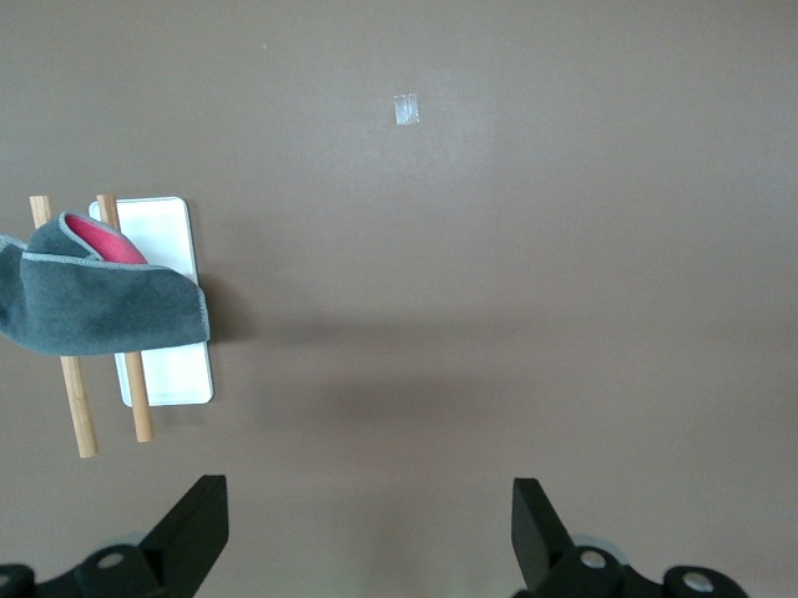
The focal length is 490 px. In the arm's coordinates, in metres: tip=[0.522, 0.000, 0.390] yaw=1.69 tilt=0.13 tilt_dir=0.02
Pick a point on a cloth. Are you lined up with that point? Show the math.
Cloth: at (81, 293)
Where the gripper would land: (398, 285)
Offset right in the picture: about -0.271 m
Offset up in the picture: about 0.020 m
Picture right, in the arm's axes = (cos(yaw), sin(yaw)) = (cos(1.69), sin(1.69)) = (-0.119, 0.993)
Picture up, in the arm's axes = (-sin(yaw), cos(yaw)) = (-0.993, -0.119)
Move = offset right * picture right + offset up * picture up = -0.271 * (-0.119, 0.993) + 0.020 * (-0.993, -0.119) = (0.012, -0.271) m
Goal = tip + move = (0.522, 0.000) + (0.012, -0.271) = (0.534, -0.271) m
Length of the move = sqrt(0.012^2 + (-0.271)^2) = 0.271 m
Lined up (within 0.02 m)? 0.271 >= 0.02, so no
